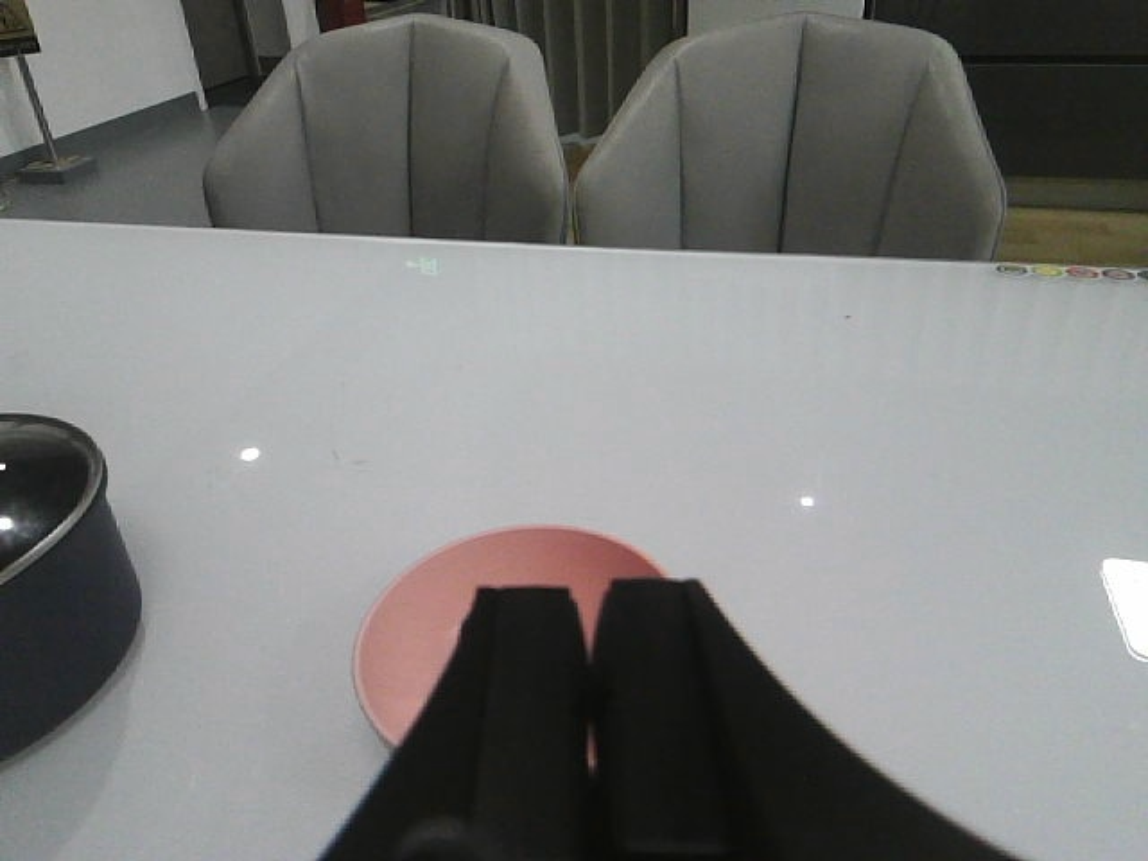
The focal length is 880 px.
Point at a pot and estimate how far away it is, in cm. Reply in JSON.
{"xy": [69, 587], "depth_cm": 37.4}
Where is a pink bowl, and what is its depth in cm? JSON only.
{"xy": [408, 635], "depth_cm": 37.1}
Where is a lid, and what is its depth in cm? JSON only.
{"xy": [49, 461], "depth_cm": 47.4}
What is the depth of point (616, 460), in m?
0.56
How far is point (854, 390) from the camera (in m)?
0.62
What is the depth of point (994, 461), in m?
0.54
